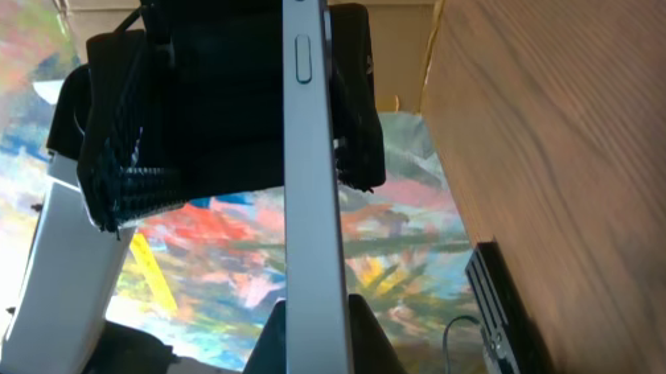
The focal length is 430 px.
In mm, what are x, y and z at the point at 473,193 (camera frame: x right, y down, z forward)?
(189, 8, 591)

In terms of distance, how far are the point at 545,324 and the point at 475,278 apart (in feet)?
0.386

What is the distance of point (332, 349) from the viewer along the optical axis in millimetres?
61

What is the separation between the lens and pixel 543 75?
1.350ft

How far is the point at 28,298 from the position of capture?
263 mm

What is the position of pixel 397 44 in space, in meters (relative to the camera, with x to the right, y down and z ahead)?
(0.106, -0.240, 0.719)

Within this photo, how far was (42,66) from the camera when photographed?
0.705 m

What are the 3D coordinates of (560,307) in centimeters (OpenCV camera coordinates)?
(20.8, 11.0, 40.6)

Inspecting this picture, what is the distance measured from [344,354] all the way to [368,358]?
0.010 m

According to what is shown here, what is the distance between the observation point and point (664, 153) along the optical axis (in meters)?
0.286

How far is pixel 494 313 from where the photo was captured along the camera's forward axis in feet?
1.597

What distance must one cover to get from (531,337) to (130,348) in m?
0.389

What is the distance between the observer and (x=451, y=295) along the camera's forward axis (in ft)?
4.572

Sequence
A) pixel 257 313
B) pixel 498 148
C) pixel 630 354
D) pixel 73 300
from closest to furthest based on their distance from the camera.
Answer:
pixel 73 300
pixel 630 354
pixel 498 148
pixel 257 313

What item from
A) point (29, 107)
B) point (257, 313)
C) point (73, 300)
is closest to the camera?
point (73, 300)

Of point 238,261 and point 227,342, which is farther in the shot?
point 227,342

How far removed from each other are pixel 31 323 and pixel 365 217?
0.858m

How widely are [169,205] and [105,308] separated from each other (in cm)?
18.2

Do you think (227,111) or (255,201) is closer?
(227,111)

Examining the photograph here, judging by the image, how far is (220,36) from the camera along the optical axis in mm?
154

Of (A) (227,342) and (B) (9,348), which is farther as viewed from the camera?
(A) (227,342)

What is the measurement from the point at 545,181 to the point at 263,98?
345 millimetres

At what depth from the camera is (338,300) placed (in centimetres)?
6.5
